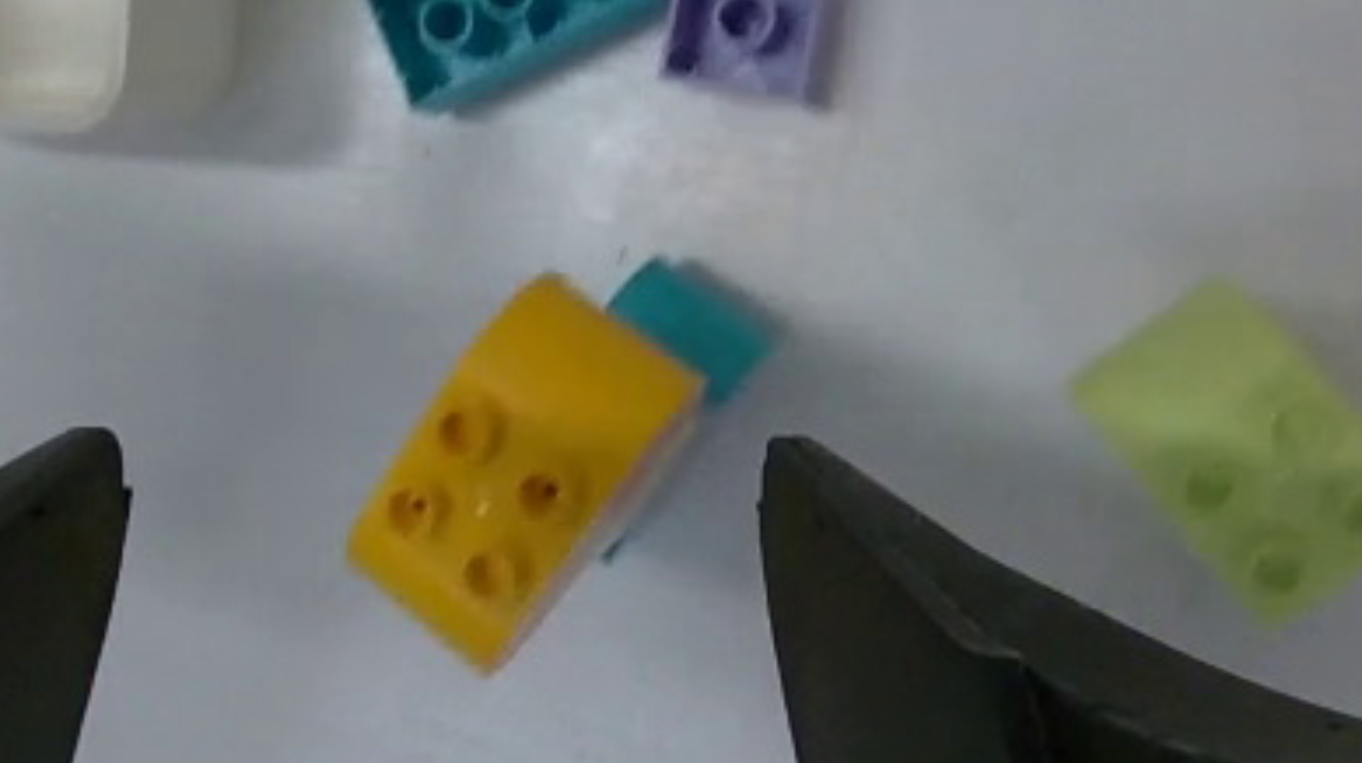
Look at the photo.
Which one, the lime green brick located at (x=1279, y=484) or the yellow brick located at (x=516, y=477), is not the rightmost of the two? The yellow brick.
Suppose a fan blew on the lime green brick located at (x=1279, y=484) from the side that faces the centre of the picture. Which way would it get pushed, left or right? Right.
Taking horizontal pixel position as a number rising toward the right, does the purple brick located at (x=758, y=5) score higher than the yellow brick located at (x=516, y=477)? Yes.
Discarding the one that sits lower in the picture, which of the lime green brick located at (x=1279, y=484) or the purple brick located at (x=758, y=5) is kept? The purple brick.
